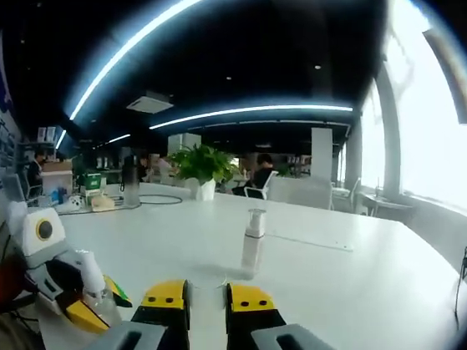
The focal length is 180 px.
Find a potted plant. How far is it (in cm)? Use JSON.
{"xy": [202, 167], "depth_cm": 92.0}
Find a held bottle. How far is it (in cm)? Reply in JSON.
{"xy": [93, 280], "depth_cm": 12.0}
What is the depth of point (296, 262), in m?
0.34
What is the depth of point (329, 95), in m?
2.51
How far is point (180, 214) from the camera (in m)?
0.71
